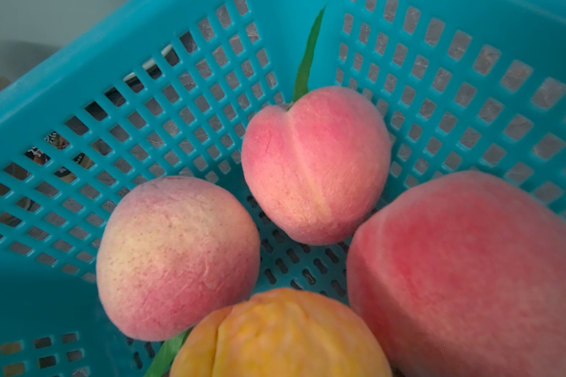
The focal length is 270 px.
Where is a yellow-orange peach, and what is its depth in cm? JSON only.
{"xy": [280, 367], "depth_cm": 6.4}
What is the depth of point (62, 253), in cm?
15.2
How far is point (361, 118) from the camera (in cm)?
11.8
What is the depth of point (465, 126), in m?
0.11
